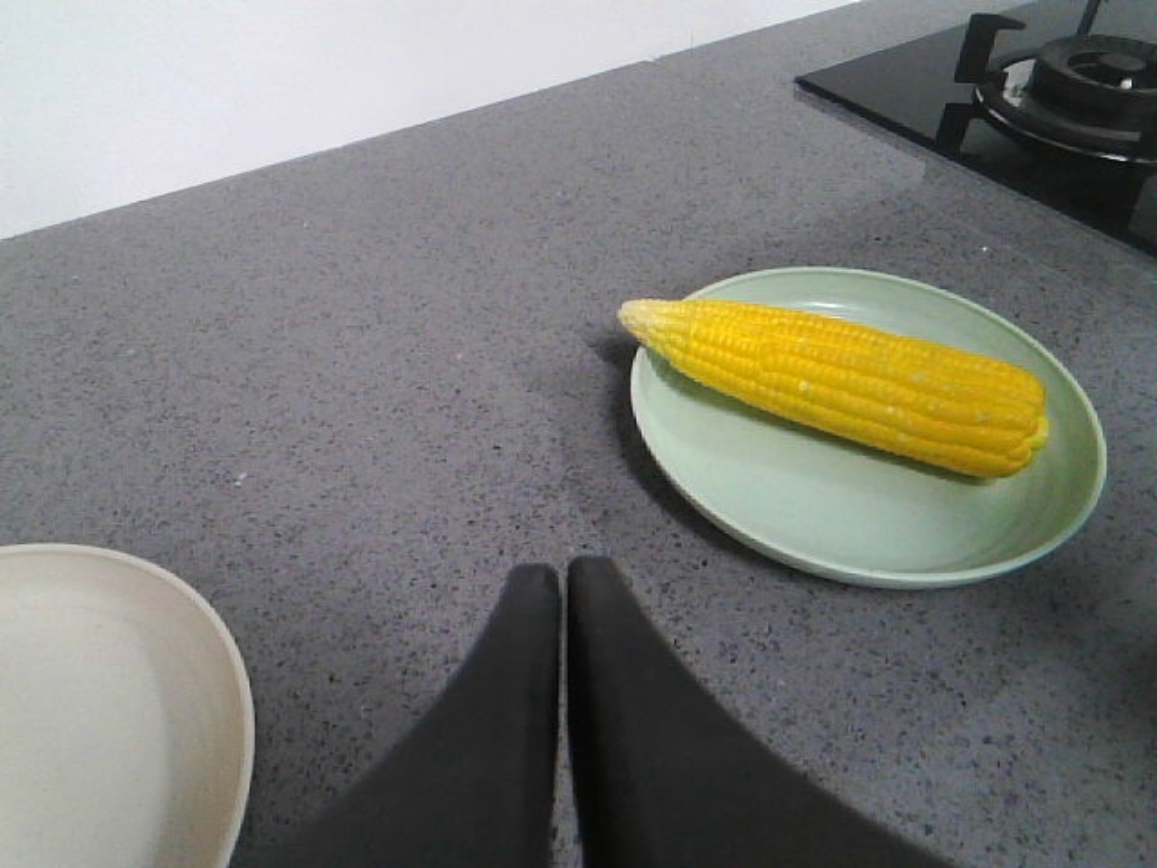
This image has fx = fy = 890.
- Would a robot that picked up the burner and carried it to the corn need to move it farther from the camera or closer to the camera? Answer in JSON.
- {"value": "closer"}
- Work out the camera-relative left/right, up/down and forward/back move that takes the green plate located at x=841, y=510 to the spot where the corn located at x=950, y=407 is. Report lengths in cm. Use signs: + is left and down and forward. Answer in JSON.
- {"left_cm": -4, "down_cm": -4, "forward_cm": -1}
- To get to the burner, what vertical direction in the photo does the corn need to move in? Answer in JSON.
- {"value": "up"}
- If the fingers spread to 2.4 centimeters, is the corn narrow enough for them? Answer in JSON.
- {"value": false}
